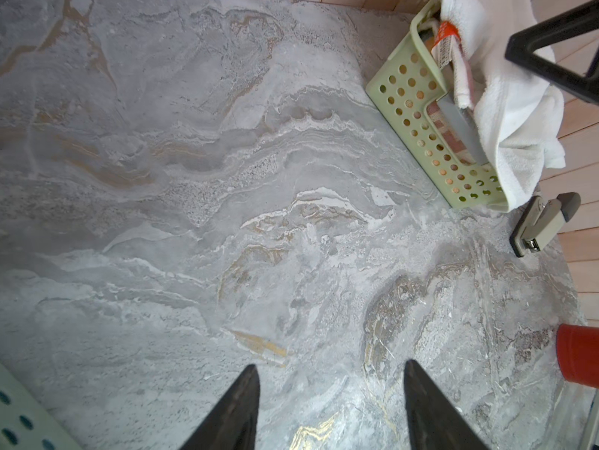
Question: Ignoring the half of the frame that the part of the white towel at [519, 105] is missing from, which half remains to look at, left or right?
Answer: right

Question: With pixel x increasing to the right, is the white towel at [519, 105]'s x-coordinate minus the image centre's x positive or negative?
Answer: positive

